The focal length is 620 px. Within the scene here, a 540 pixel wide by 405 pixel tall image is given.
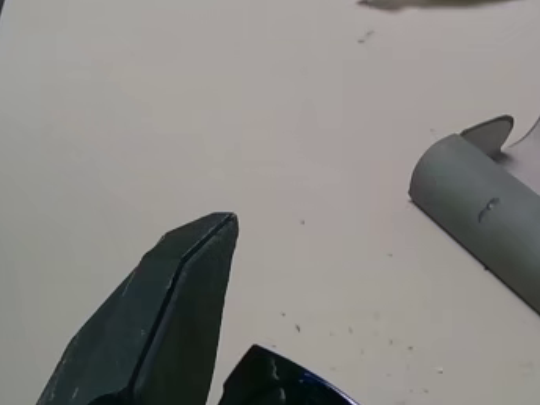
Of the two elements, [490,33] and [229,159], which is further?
[490,33]

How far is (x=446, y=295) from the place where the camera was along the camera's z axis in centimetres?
20.8

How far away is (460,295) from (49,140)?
0.168 m

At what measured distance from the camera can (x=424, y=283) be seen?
211 mm

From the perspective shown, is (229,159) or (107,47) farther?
(107,47)

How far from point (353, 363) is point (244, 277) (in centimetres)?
4.7

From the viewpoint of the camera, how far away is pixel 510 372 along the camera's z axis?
0.188 metres

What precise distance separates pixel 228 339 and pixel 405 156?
0.375ft

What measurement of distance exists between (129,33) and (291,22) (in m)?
0.084

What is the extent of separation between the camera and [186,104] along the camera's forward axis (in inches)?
10.84

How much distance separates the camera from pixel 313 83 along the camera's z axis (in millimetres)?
292

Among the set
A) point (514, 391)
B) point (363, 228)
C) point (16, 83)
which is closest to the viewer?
point (514, 391)

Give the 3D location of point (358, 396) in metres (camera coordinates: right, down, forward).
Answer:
(0.026, 0.057, 0.181)

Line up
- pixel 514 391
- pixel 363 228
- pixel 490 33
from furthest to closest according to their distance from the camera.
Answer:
pixel 490 33 → pixel 363 228 → pixel 514 391

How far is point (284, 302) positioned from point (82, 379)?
0.418 ft

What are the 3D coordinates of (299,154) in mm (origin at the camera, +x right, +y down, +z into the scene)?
(12, -20, 255)

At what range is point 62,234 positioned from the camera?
21.9 cm

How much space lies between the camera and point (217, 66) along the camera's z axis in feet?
0.975

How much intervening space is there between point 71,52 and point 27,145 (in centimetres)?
6.7

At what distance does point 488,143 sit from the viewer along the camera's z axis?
0.249 meters

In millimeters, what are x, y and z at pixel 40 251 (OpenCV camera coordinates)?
(-75, 16, 214)

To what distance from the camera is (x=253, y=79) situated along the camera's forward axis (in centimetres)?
29.1

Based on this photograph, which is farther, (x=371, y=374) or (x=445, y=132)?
(x=445, y=132)
